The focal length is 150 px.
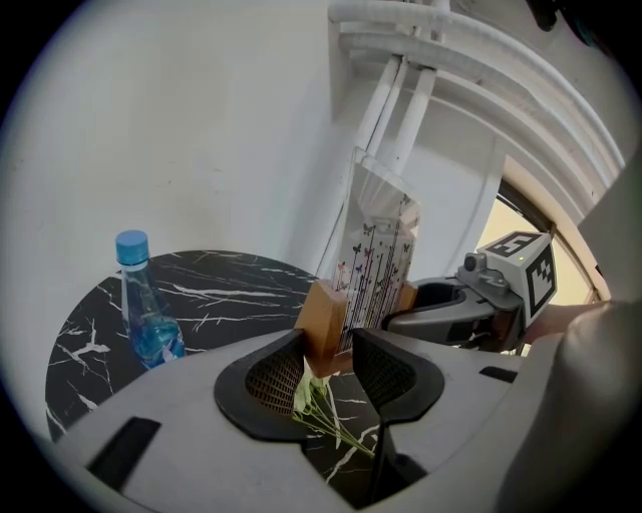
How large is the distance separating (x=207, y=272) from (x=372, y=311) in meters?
0.471

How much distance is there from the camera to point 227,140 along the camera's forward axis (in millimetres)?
370

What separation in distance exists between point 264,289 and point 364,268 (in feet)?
1.293

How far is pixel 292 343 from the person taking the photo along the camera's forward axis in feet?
0.305

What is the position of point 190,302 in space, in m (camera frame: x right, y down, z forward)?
(-0.306, 0.106, 0.274)

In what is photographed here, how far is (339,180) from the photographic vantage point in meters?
0.669

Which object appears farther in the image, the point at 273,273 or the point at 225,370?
the point at 273,273

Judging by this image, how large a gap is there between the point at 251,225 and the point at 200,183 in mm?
300

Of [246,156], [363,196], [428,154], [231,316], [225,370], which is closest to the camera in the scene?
[225,370]

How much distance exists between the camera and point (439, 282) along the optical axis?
157 millimetres

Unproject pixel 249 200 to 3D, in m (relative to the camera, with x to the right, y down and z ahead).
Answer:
(-0.311, -0.233, 0.579)

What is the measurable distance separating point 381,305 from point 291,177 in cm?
80.4

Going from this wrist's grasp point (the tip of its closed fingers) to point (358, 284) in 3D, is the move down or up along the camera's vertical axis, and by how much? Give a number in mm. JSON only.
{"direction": "up", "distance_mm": 34}

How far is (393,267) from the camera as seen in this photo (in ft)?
0.386

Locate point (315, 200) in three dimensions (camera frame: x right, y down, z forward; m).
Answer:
(-0.049, -0.337, 0.889)

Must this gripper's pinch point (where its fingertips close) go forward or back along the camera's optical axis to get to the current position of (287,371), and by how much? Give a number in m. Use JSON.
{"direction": "back", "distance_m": 0.025}

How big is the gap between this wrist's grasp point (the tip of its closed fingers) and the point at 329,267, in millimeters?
688

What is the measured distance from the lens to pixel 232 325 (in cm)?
28.0

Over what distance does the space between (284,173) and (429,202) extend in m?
0.790

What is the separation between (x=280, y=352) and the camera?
0.079 meters

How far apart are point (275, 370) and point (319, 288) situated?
0.058m

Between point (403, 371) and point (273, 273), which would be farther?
point (273, 273)

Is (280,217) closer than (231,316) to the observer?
No

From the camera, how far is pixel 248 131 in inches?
16.23

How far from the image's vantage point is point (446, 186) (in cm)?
66.2

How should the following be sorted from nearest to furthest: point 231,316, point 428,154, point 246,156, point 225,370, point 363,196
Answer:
point 225,370 → point 363,196 → point 231,316 → point 246,156 → point 428,154

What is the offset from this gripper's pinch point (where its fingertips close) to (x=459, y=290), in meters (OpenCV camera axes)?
(0.140, -0.017, 0.020)
